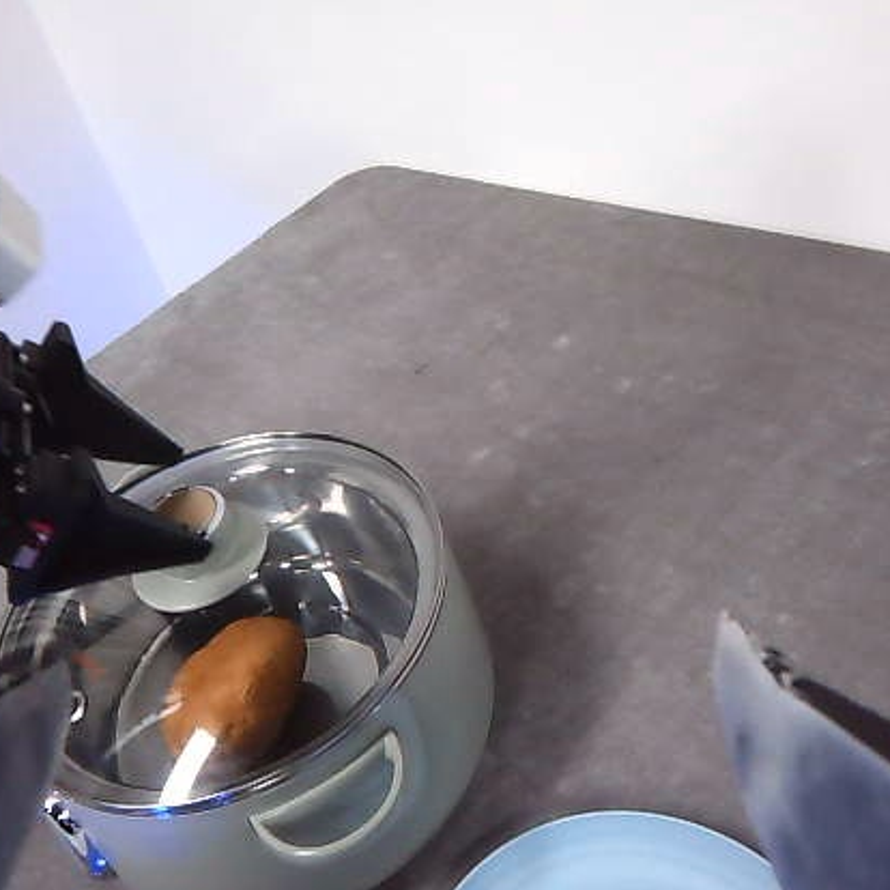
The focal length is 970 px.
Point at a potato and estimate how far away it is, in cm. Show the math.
Pixel: (235, 684)
Endpoints: (216, 762), (250, 620)
Apparent span = sqrt((250 - 216)^2 + (762 - 620)^2) = 146 px
Real span: about 7.4 cm
Distance from the camera = focal length * real span / apparent span = 970 * 7.4 / 146 = 49.2 cm
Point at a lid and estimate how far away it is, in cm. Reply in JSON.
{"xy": [327, 532], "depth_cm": 58.0}
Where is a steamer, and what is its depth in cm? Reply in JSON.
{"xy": [340, 826], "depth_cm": 43.5}
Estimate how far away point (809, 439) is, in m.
0.647
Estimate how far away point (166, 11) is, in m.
1.209
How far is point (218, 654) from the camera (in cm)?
50.6
